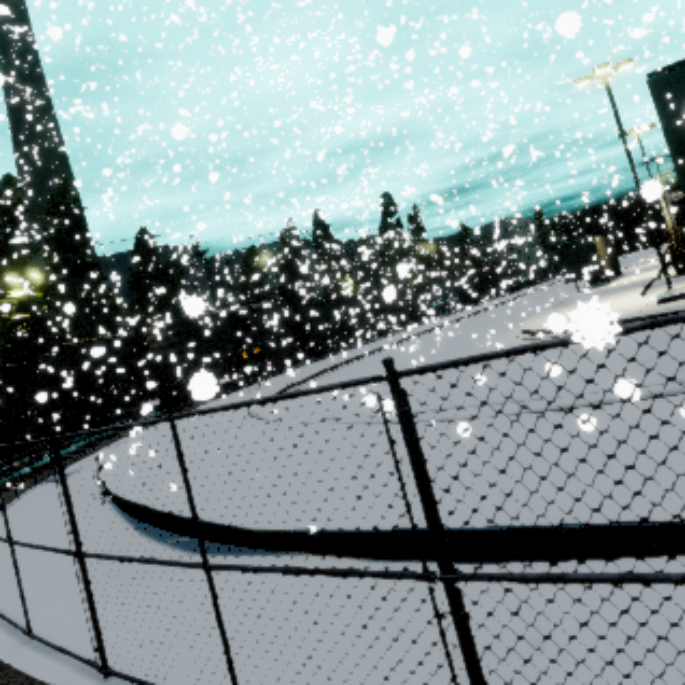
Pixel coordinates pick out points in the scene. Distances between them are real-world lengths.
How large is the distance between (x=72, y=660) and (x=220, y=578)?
1803 millimetres

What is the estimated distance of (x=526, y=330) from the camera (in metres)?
29.4

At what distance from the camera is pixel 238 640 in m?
6.33

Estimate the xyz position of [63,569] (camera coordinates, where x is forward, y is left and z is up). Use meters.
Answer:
(10.55, 4.12, -3.27)

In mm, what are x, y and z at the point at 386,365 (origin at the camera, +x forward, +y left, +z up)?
(3579, -220, -96)

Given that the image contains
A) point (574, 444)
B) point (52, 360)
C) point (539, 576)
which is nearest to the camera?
point (539, 576)

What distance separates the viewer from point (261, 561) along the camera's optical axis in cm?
869

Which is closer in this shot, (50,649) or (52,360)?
(50,649)

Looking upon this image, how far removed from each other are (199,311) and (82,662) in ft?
12.2

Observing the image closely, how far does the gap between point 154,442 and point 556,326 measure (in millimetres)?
20470

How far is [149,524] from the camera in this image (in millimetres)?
12337

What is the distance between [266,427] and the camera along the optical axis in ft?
64.6

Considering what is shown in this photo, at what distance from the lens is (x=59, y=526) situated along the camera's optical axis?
555 inches

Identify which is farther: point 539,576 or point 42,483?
point 42,483

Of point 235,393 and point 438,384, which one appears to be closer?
point 438,384

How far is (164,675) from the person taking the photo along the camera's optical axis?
604 centimetres

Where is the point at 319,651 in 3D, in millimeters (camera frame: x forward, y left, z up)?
(5695, 188, -2359)

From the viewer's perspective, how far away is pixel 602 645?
473cm

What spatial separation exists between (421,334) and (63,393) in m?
25.8

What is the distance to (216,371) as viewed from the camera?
135 feet

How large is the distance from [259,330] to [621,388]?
4177 cm

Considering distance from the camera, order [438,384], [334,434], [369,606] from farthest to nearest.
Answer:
[438,384] > [334,434] > [369,606]

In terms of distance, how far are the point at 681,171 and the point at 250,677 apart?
23.3 metres
